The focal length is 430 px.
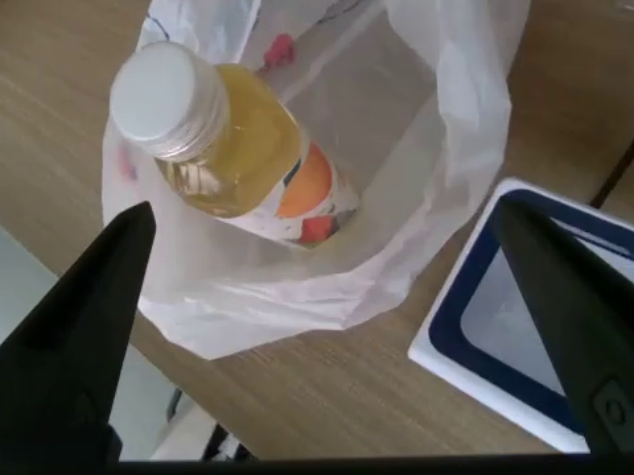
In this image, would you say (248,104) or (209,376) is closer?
(248,104)

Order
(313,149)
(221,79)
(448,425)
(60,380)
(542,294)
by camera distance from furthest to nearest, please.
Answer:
(448,425) > (313,149) > (221,79) > (542,294) > (60,380)

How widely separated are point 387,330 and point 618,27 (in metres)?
0.225

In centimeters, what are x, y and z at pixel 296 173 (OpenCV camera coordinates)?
(-0.9, -2.9, 19.6)

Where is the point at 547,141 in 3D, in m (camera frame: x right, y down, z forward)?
(0.136, -0.057, 0.264)

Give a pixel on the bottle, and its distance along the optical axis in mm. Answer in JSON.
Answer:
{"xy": [223, 145], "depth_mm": 161}

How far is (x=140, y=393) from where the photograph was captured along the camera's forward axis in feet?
4.015

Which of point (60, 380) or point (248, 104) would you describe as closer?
point (60, 380)

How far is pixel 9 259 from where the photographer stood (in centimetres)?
138.7

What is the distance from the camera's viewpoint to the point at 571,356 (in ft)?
0.302

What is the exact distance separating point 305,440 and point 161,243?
156 mm

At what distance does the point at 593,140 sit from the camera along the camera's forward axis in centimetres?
25.6

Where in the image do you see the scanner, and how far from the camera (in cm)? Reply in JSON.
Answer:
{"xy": [565, 329], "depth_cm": 9.3}

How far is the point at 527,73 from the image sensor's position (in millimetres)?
276

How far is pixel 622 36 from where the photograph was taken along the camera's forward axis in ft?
0.859

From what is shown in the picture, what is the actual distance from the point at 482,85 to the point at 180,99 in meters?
0.167

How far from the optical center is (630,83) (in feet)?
0.841

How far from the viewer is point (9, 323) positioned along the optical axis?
1.343 m

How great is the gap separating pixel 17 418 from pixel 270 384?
241mm
